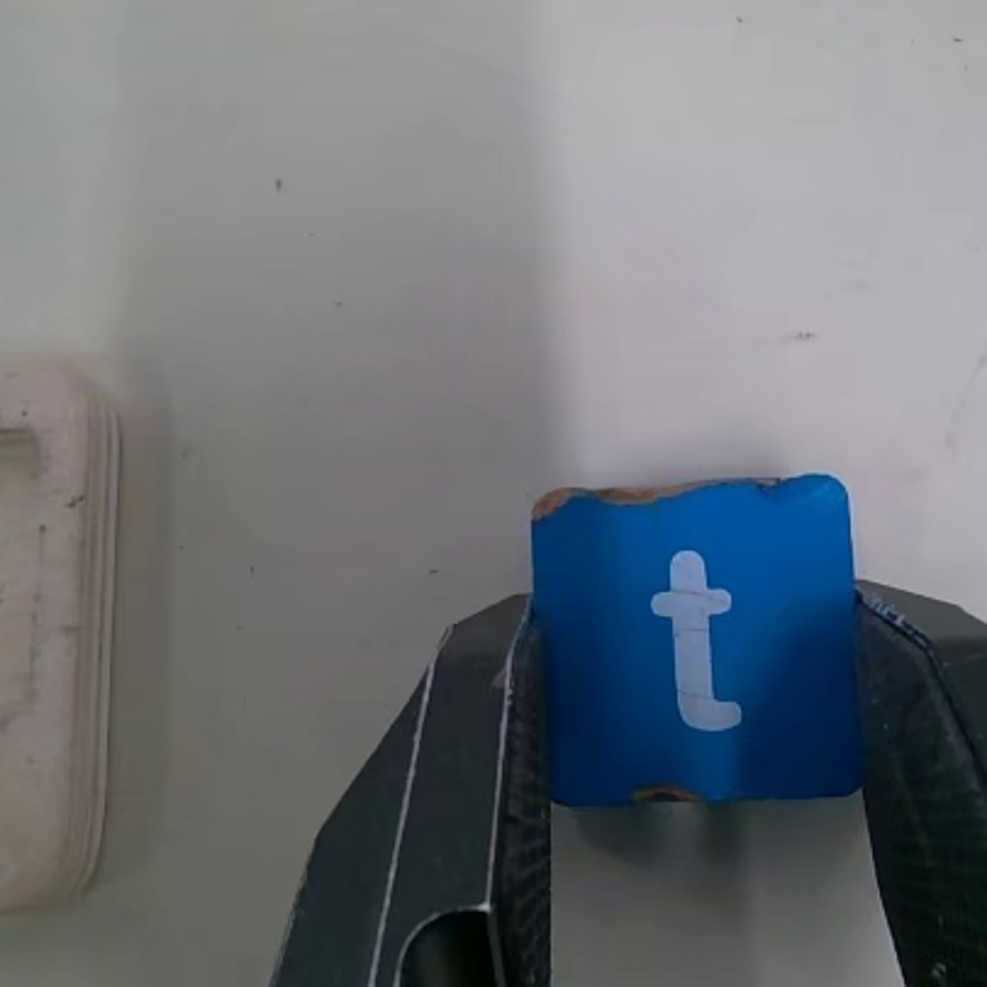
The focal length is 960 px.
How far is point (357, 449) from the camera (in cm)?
11.2
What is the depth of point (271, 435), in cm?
11.2
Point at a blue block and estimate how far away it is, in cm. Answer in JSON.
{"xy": [698, 620], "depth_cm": 9.4}
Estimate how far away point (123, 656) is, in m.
0.106
